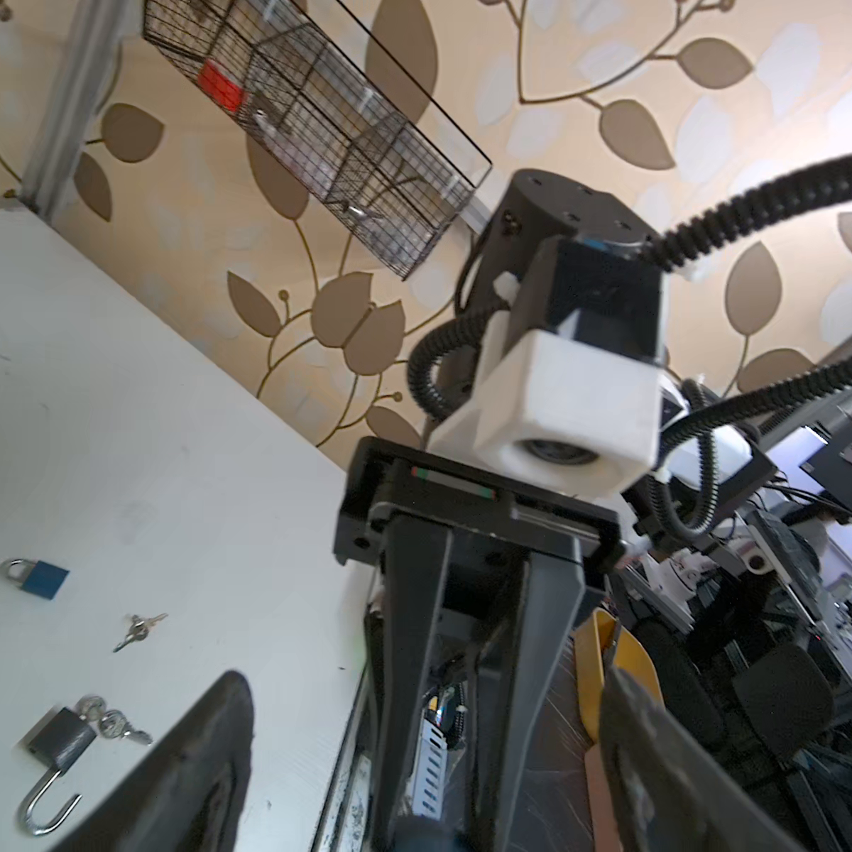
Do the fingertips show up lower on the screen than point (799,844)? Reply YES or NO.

NO

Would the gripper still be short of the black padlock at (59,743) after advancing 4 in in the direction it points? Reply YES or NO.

YES

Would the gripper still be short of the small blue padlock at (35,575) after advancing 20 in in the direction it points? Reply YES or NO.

NO

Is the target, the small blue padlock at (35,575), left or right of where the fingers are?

left

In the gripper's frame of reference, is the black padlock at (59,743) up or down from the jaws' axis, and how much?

9.8 in down

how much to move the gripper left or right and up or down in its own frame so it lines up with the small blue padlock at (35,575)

12.7 in to the left, 7.5 in down

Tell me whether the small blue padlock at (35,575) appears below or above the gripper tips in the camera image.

above

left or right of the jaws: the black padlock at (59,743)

left

